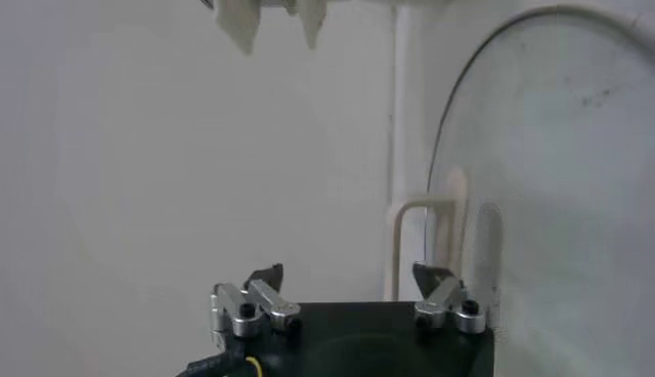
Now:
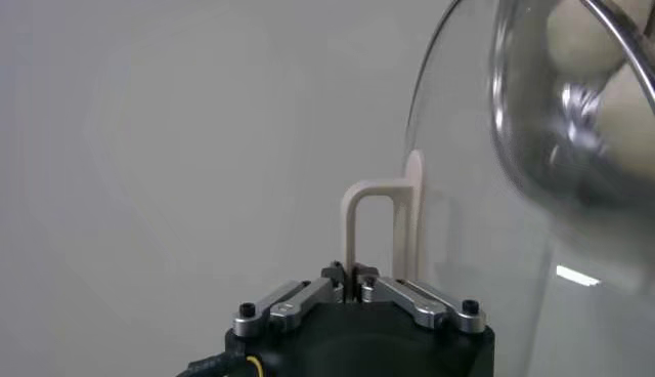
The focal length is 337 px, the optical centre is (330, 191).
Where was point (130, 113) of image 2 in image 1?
out of view
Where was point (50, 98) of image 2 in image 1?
out of view
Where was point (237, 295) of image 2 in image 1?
[108, 232]
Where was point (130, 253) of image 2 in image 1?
[1, 202]
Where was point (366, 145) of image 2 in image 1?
[209, 78]
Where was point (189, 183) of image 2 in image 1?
[54, 129]
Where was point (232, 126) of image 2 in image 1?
[88, 72]
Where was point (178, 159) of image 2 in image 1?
[41, 107]
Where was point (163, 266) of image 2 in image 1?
[35, 212]
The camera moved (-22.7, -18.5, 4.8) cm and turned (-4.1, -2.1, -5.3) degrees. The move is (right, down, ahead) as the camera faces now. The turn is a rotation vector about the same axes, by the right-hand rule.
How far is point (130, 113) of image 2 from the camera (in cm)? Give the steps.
In image 1: out of view, so can't triangulate
Estimated depth ~ 54.5 cm
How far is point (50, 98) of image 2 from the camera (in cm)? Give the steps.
In image 1: out of view, so can't triangulate
Estimated depth ~ 54.8 cm
